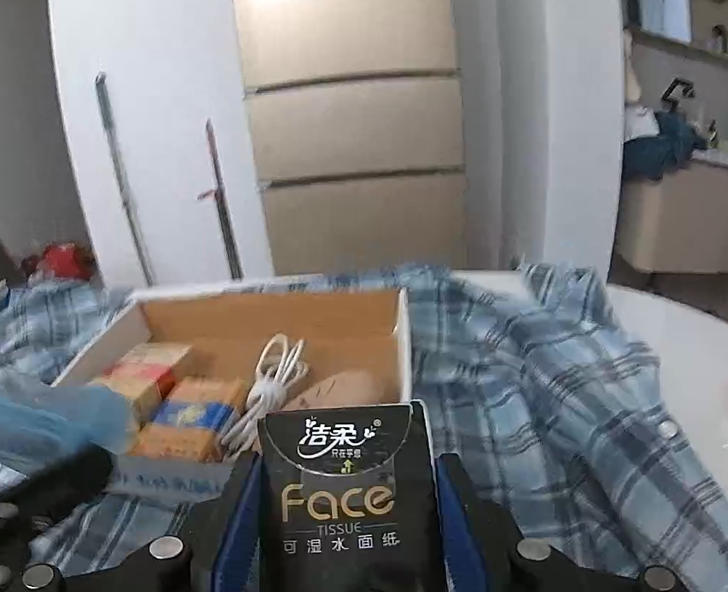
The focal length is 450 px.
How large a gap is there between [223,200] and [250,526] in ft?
4.356

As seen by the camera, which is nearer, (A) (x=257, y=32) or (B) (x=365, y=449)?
(B) (x=365, y=449)

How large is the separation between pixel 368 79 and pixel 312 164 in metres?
0.254

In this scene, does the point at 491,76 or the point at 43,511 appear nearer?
the point at 43,511

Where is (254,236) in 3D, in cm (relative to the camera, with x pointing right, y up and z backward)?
(-41.9, 23.5, -168.1)

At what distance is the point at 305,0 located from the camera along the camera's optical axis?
0.888 meters

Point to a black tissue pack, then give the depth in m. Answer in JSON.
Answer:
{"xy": [350, 511], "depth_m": 0.099}

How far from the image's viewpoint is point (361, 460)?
10.8 centimetres

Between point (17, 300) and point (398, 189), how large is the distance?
2.892ft

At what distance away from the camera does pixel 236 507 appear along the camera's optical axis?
0.281ft

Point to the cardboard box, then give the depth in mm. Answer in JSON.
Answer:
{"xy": [404, 336], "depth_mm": 284}

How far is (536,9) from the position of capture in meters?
0.983

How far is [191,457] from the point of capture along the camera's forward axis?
21.9 centimetres

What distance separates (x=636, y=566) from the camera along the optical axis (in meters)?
0.139

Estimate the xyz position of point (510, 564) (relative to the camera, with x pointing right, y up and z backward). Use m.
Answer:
(0.028, -0.048, -0.068)

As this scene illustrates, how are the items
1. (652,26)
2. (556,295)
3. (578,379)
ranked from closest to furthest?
(578,379) → (556,295) → (652,26)

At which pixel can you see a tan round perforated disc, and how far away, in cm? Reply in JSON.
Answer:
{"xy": [346, 387], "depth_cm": 23.4}

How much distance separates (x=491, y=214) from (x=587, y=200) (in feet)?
1.676

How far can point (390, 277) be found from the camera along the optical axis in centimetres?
47.2

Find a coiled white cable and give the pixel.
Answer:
(273, 383)

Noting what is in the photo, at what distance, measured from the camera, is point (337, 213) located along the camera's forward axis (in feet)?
3.702
